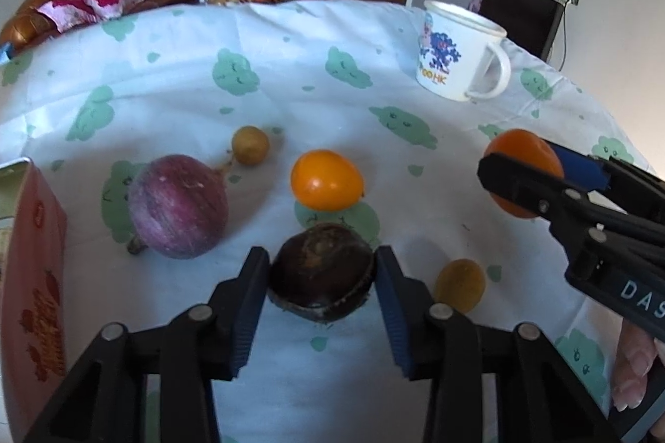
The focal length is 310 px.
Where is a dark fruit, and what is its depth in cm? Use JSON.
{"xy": [322, 272], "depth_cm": 10.8}
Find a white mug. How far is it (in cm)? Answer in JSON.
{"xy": [460, 43], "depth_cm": 26.3}
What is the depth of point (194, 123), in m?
0.22
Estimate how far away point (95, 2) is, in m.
1.58
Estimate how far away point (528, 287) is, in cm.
14.7
